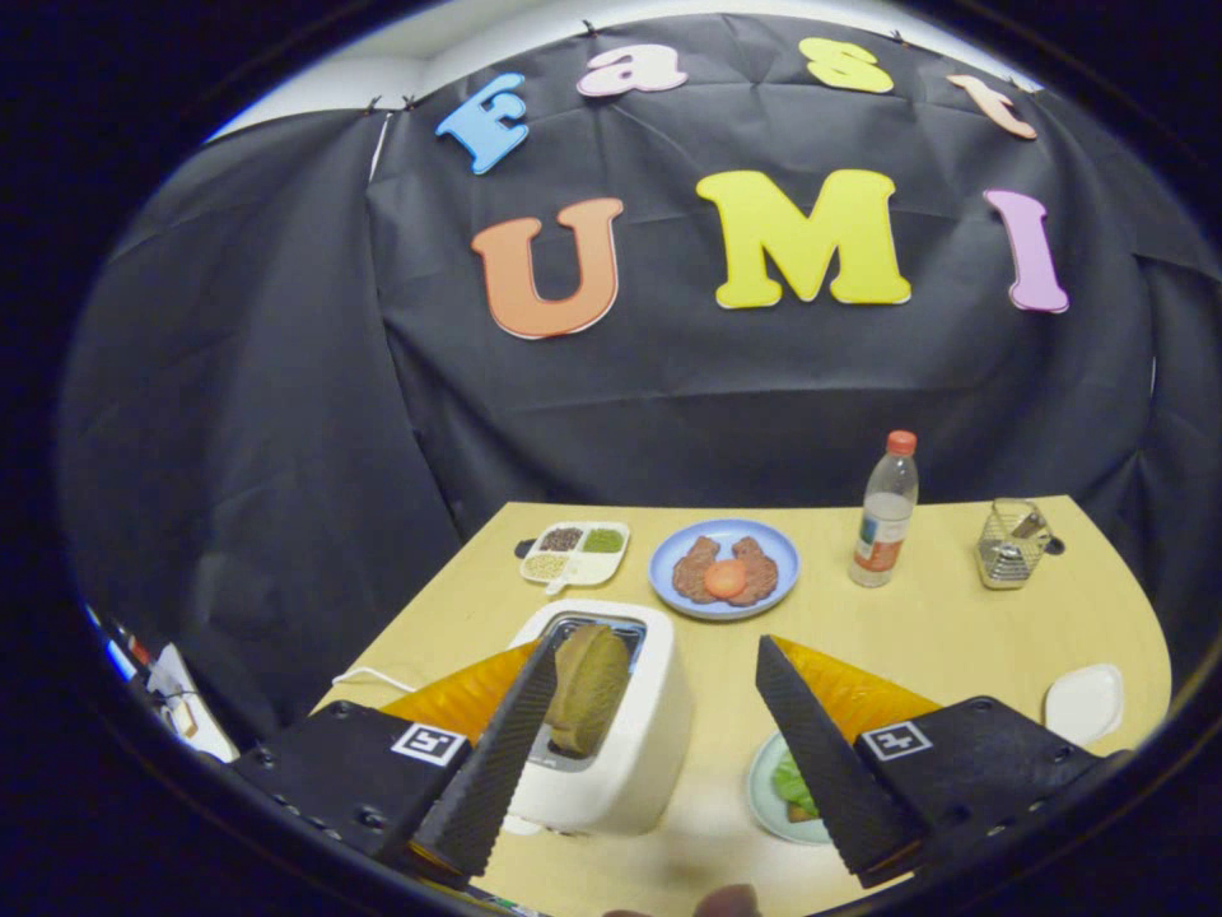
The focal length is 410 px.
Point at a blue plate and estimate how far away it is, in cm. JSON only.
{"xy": [724, 530], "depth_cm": 63.0}
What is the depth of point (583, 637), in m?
0.220
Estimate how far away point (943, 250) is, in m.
0.510
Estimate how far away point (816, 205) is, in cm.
54.4
